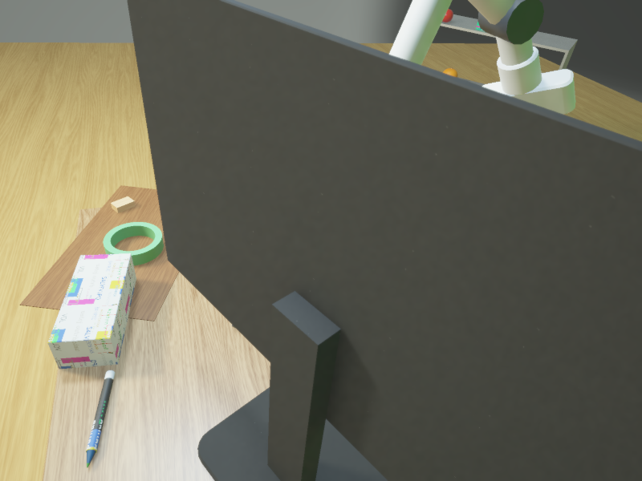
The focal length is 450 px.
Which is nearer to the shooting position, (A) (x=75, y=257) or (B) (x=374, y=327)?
(B) (x=374, y=327)

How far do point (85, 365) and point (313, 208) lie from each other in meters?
0.482

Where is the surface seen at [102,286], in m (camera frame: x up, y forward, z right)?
(-0.069, 0.677, -0.325)

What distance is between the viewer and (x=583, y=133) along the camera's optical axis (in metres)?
0.181

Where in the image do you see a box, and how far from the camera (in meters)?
[94,312], 0.637 meters

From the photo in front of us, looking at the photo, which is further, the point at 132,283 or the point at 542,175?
the point at 132,283

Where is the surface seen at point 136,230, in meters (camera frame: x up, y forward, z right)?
(0.019, 0.860, -0.349)

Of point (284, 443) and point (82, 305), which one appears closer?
point (284, 443)

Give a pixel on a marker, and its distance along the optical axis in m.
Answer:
[99,416], 0.566 m

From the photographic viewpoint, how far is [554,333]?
22.4 centimetres

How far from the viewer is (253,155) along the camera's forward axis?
0.358 metres

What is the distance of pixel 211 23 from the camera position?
0.333m

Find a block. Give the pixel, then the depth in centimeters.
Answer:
(123, 204), 92.2 centimeters

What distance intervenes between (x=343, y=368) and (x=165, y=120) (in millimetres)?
291

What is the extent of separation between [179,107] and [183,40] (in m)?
0.065

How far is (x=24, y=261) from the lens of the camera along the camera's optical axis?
1979 millimetres

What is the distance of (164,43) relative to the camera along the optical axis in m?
0.393

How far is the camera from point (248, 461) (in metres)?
0.539

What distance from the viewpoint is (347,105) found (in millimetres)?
266

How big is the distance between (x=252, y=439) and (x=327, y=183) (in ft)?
1.284
